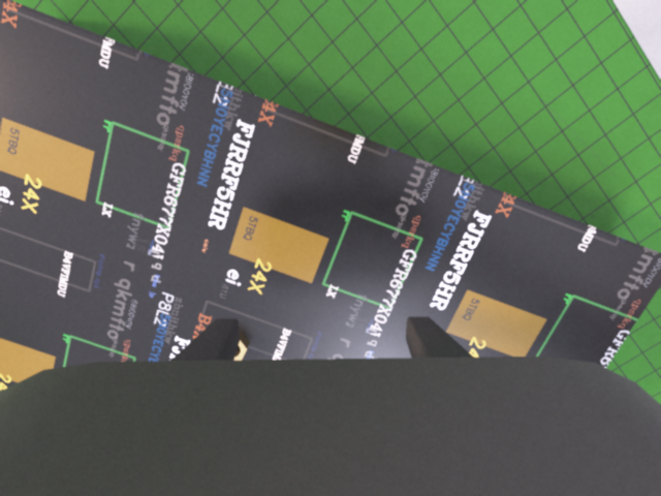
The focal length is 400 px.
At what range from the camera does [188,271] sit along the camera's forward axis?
143 mm

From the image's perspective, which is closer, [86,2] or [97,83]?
[97,83]

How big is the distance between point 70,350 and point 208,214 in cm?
8.0

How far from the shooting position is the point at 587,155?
158 mm

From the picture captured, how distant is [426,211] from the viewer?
0.436ft

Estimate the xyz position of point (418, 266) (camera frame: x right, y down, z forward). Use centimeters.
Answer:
(3.1, 0.6, 13.8)

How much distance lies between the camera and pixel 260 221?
0.447 feet

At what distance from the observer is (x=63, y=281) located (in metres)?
0.146

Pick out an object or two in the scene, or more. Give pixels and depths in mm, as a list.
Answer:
- book [261, 226]: 137 mm

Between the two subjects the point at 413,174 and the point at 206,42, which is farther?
the point at 206,42

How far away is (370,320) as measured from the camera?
0.476ft

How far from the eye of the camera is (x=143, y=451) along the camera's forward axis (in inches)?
1.45

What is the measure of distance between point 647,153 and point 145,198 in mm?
191

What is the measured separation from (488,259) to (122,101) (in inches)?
5.18

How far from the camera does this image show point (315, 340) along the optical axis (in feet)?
0.486

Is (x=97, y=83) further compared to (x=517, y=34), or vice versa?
(x=517, y=34)

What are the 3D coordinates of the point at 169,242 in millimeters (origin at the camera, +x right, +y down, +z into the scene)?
(-57, -2, 140)

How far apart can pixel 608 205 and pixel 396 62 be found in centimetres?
10.5
